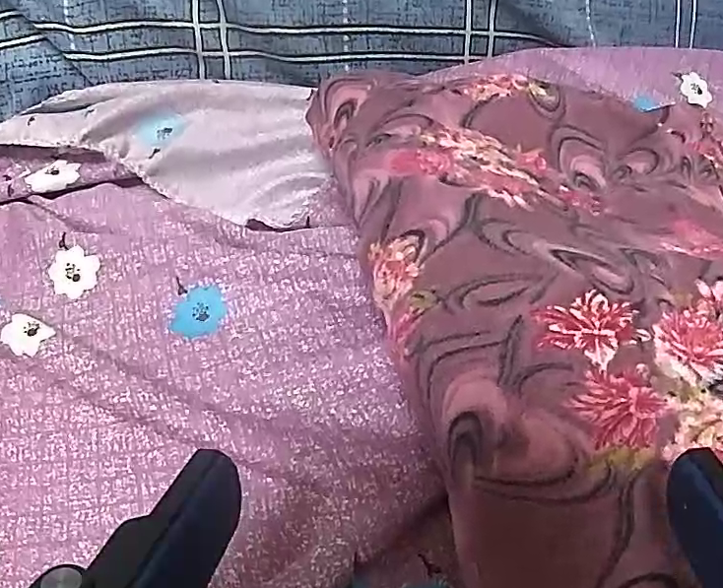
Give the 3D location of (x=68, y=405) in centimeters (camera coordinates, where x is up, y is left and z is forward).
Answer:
(-3.8, 10.2, 19.0)

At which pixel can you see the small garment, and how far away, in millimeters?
(613, 316), 138 millimeters

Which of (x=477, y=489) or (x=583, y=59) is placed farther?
(x=583, y=59)

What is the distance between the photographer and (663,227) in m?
0.20

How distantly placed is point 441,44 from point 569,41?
0.255ft

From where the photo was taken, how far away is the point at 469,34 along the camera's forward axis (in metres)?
0.32

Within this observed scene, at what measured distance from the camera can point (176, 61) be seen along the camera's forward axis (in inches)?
11.23

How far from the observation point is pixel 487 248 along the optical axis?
0.16 m

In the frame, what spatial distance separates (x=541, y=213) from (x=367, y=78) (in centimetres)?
10.6

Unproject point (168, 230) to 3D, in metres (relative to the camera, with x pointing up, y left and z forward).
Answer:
(0.026, 0.083, 0.250)

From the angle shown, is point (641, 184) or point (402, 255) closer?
point (402, 255)

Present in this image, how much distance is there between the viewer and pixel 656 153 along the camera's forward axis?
0.759 ft

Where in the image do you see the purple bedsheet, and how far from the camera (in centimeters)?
(110, 356), 20.4 centimeters

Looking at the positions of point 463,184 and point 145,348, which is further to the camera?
point 145,348

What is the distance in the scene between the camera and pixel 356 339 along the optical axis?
8.27 inches

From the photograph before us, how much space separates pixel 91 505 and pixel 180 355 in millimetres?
63

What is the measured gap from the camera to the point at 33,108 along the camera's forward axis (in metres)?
0.27

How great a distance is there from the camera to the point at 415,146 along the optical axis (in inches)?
7.81

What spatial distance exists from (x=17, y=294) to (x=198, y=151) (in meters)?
0.10
